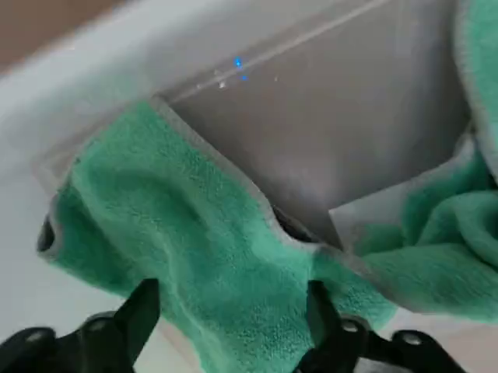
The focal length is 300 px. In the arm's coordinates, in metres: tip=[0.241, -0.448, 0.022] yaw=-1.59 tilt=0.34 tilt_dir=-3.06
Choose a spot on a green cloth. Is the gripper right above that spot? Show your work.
Green cloth: pixel (151, 205)
Spot straight below the gripper: (234, 288)
Gap right in the image ≈ -0.036 m
Gap up in the image ≈ 0.048 m
Image right, in the arm's axes = (cos(yaw), sin(yaw)) = (cos(-1.59), sin(-1.59)) = (-0.019, -1.000)
Image up, in the arm's axes = (-sin(yaw), cos(yaw)) = (1.000, -0.019)
Move = gap right × image right + gap up × image up = -0.036 × (-0.019, -1.000) + 0.048 × (1.000, -0.019) = (0.049, 0.035) m
New position = tip + move = (0.241, -0.448) + (0.049, 0.035) = (0.290, -0.413) m
Length of the move = √(0.049² + 0.035²) = 0.060 m
Lined up (within 0.02 m)? 0.060 ≥ 0.02, so no
